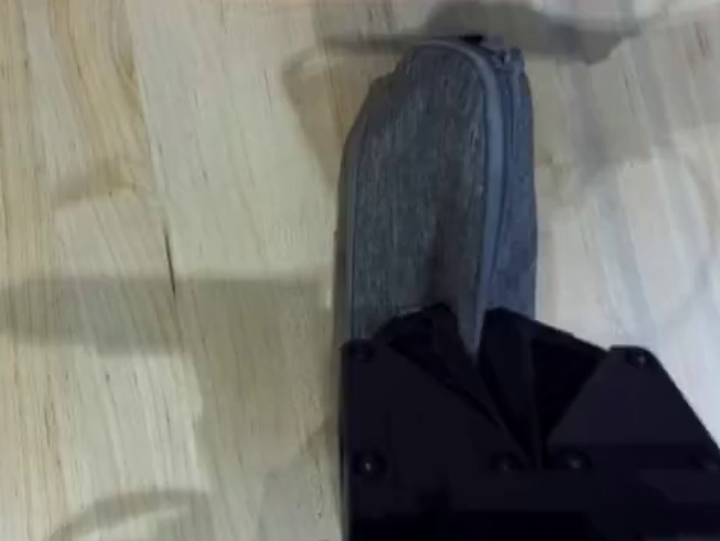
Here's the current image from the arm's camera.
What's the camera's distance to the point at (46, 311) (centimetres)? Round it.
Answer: around 23 centimetres
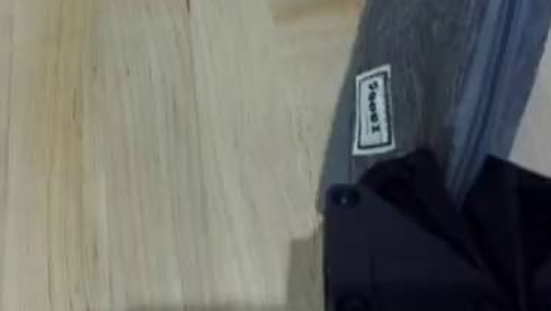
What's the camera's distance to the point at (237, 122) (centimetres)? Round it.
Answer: around 28 centimetres
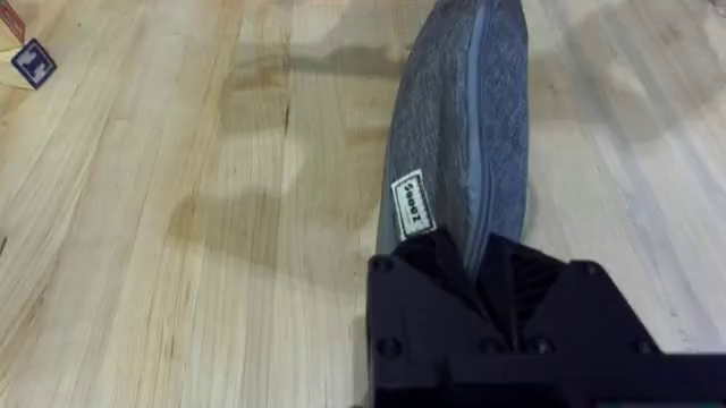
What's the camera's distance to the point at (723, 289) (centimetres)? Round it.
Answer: around 24 centimetres
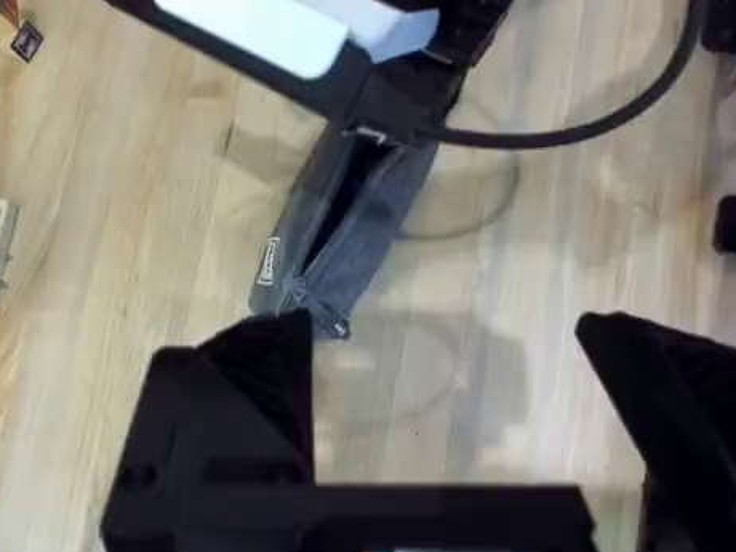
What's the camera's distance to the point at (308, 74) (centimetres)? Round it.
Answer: around 21 centimetres
